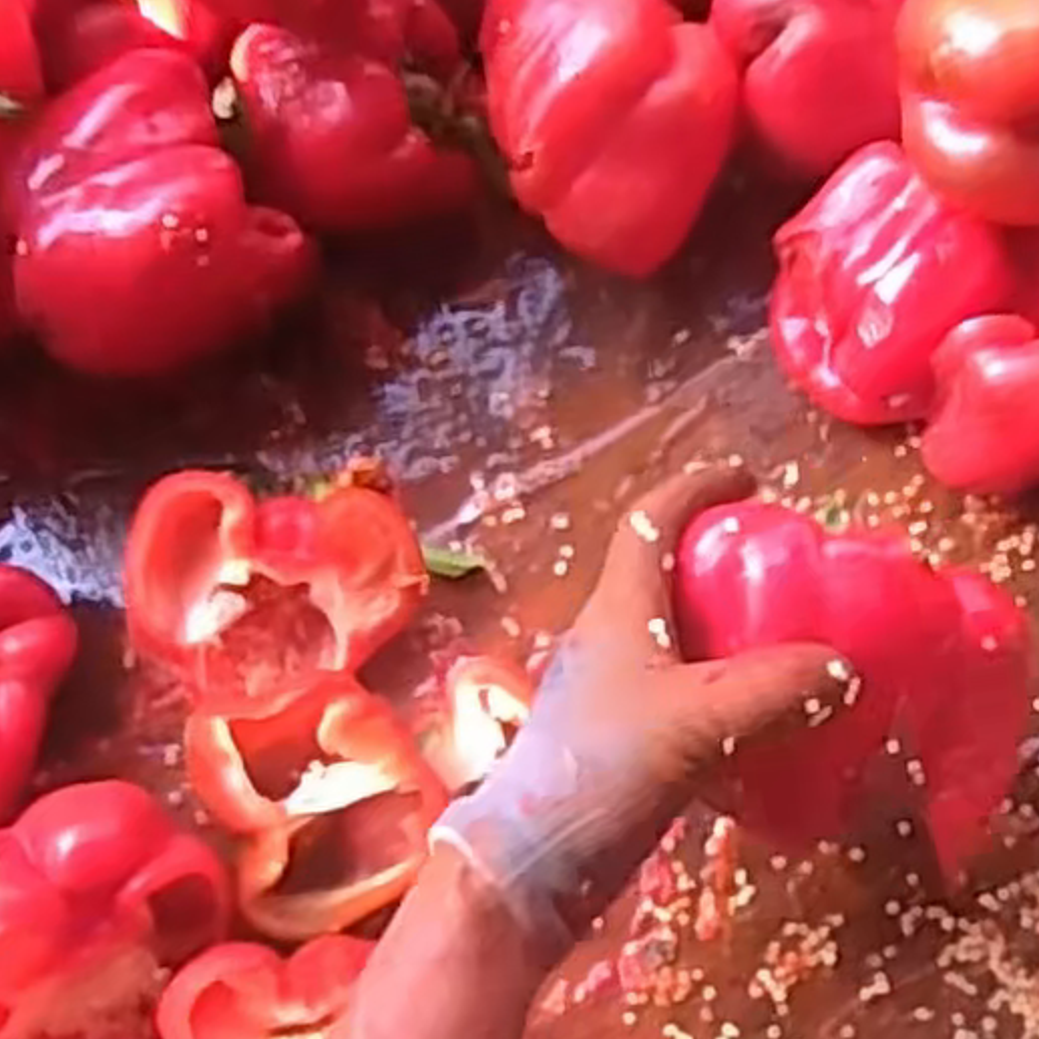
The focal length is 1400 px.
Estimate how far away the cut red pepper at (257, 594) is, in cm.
53.0
